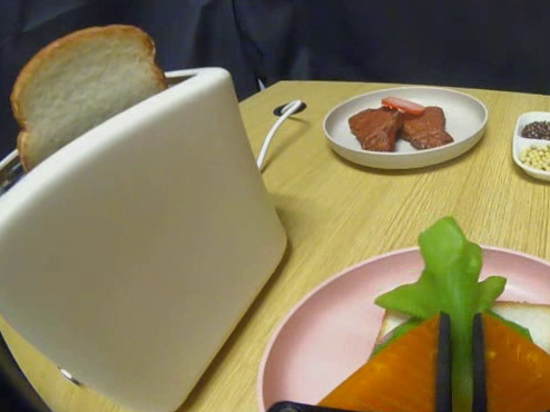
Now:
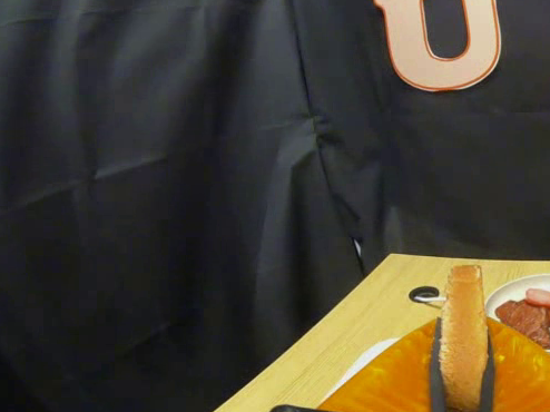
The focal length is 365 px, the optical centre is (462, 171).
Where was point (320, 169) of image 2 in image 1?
[229, 8]
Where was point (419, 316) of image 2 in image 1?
[275, 130]
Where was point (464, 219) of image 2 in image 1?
[365, 57]
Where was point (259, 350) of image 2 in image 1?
hidden
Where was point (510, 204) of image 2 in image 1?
[410, 37]
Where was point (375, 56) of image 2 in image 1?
out of view
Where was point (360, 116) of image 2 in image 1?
out of view
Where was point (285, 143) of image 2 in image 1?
out of view
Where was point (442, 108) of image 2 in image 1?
out of view
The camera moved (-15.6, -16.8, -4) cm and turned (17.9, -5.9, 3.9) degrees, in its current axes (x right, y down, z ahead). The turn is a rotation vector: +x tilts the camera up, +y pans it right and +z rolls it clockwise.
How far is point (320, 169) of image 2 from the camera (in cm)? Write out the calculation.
Same point in image 1: (229, 8)
Lens distortion: too large to triangulate
Depth by eye ≈ 91.6 cm
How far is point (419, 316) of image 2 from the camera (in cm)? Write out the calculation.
Same point in image 1: (275, 130)
Lens distortion: too large to triangulate
Depth by eye ≈ 55.7 cm
